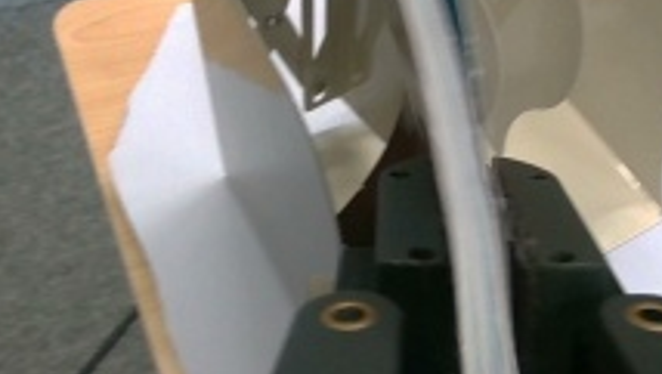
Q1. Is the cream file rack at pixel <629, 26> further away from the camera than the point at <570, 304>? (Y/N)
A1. Y

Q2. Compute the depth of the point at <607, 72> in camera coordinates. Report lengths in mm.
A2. Somewhere near 368 millimetres.

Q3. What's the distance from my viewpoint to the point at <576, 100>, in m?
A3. Its depth is about 0.403 metres.

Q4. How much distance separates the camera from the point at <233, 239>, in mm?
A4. Its depth is about 362 millimetres.

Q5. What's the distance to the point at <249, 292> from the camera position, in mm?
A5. 345 millimetres.

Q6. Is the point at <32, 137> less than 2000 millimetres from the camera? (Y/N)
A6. Y

